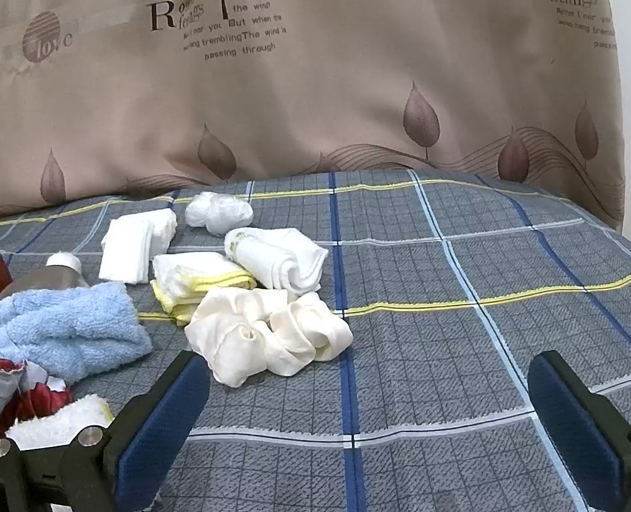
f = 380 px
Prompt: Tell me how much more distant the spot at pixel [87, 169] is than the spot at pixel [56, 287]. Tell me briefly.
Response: 23.8 cm farther.

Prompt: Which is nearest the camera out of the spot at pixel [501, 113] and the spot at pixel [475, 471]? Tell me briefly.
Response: Looks like the spot at pixel [475, 471].

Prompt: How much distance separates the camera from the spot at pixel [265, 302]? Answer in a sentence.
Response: It's about 24.5 cm away.

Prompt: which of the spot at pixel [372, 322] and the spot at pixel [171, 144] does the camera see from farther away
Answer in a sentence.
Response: The spot at pixel [171, 144] sits farther back.

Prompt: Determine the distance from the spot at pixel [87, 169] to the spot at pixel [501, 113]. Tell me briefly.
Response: Around 61.9 cm.

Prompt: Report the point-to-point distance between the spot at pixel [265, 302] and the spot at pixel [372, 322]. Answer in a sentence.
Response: My estimate is 7.5 cm.

